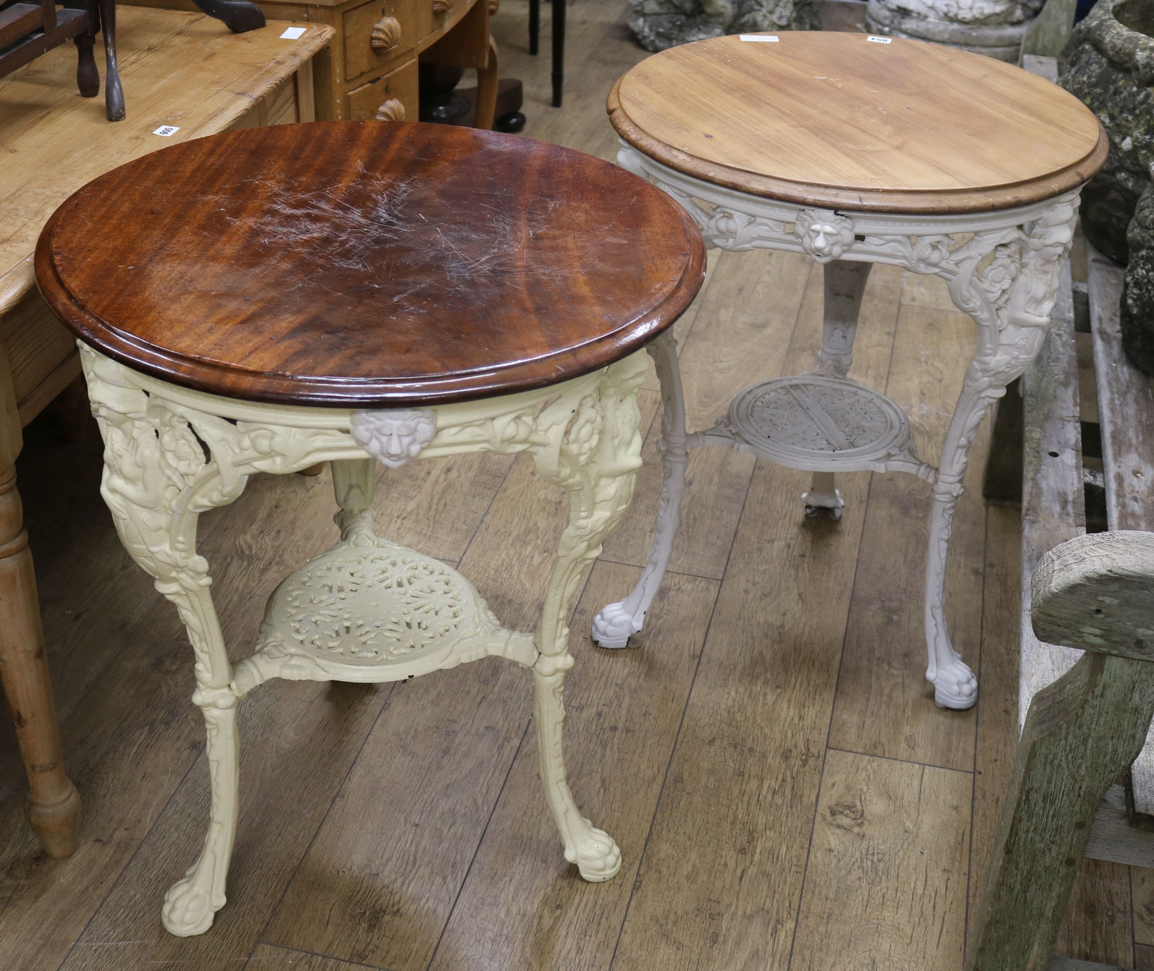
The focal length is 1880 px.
[request] What distance is the pale wood round table top @ 857,125 from the camera at?
A: 2.25 meters
B: 4.12 meters
[reply] A
[request] Please report the distance between the lens and the cast iron cabriole leg @ 579,544.
A: 4.23 meters
B: 1.92 meters
[reply] B
[request] Which of point 348,577 or point 4,559 is the shorter distance from the camera?
A: point 4,559
B: point 348,577
[reply] A
[request] Let me check the distance from the pale wood round table top @ 857,125 to the pine table @ 853,211.
A: 0.12 meters
B: 0.22 meters
[reply] B
[request] how far away is the scroll leg casting @ 165,549 from the camera in this shot
A: 0.83 meters
B: 1.23 meters
C: 2.76 meters
D: 1.85 meters
[reply] D
[request] What's the depth to the pine table @ 853,211?
A: 7.61 meters
B: 2.08 meters
C: 3.20 meters
D: 4.94 meters
[reply] B
